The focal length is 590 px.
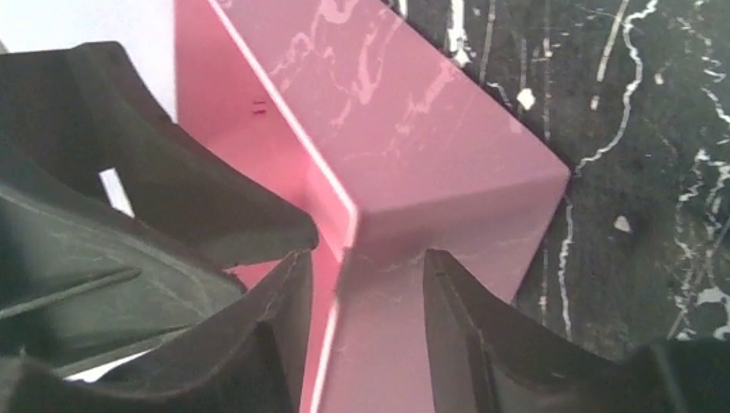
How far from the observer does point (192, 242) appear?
0.23 meters

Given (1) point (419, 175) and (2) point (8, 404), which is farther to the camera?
(1) point (419, 175)

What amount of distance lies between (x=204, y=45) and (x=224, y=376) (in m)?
0.23

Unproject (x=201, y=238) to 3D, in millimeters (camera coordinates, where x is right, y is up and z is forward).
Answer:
(-64, -12, 233)

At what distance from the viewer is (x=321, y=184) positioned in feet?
1.06

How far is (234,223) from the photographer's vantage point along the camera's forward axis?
227 mm

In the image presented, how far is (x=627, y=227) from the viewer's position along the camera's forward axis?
157mm

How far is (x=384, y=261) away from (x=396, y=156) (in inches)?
1.10

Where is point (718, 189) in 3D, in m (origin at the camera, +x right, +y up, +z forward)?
(0.081, 0.004, 0.132)

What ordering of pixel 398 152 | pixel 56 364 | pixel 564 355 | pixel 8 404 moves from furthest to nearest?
pixel 56 364, pixel 398 152, pixel 564 355, pixel 8 404

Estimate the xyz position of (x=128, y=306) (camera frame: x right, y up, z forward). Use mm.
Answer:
(-70, -29, 176)

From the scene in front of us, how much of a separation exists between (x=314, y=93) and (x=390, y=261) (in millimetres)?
57

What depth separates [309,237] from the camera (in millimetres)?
223

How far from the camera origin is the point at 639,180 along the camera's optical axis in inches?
5.92

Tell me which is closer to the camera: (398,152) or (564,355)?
(564,355)

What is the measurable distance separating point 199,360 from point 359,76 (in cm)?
12.6

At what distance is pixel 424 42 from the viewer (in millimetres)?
216

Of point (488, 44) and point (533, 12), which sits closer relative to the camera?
point (533, 12)

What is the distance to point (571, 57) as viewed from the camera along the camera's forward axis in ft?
0.53

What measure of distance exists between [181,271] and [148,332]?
0.02 meters

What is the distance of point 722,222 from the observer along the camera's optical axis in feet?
0.43

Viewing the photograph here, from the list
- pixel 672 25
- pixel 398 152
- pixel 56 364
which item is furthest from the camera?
pixel 56 364

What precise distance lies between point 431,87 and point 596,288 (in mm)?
80
